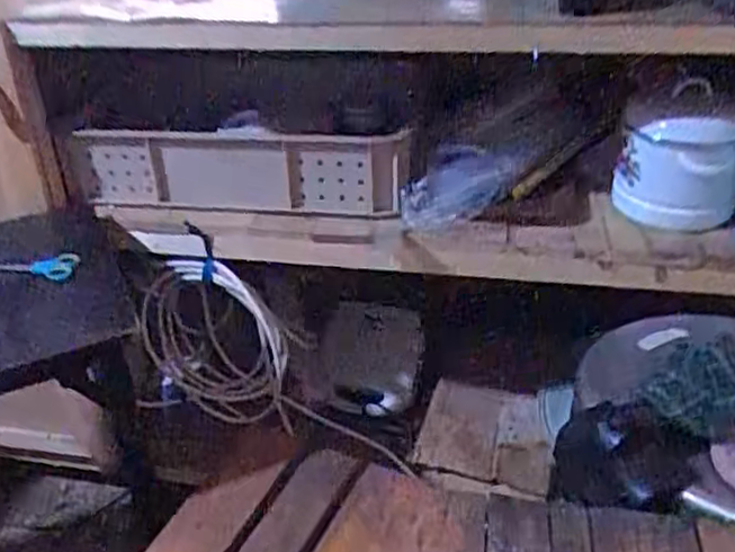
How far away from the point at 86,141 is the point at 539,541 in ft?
2.685

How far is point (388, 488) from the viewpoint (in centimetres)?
106.0

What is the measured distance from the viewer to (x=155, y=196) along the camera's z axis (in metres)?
1.140

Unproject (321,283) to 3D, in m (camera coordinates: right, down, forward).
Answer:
(-0.079, 0.012, 1.303)

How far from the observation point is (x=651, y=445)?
0.774m

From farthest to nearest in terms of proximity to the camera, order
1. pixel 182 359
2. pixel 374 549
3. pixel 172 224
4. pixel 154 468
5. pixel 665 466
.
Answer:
pixel 154 468 > pixel 182 359 > pixel 172 224 > pixel 374 549 > pixel 665 466

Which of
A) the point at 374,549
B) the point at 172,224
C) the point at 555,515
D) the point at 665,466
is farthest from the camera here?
the point at 172,224

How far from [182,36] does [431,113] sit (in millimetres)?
351

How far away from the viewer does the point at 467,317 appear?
1356 millimetres

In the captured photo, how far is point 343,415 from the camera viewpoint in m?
1.541

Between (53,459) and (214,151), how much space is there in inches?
30.97

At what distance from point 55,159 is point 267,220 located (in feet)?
1.075

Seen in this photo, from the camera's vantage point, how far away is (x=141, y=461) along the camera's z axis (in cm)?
148.4

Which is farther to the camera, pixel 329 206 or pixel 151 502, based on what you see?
pixel 151 502

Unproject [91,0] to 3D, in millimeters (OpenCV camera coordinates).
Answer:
(-365, -365, 1000)

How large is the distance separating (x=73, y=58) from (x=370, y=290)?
582 millimetres

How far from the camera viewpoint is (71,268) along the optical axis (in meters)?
1.000

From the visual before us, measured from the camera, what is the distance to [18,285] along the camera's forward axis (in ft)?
3.307

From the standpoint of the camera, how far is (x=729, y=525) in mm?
689

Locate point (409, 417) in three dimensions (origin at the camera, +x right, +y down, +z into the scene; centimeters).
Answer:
(8.3, 28.3, 154.3)

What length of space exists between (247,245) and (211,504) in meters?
0.404

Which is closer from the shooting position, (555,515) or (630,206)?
(555,515)

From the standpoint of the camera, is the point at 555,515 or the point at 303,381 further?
the point at 303,381
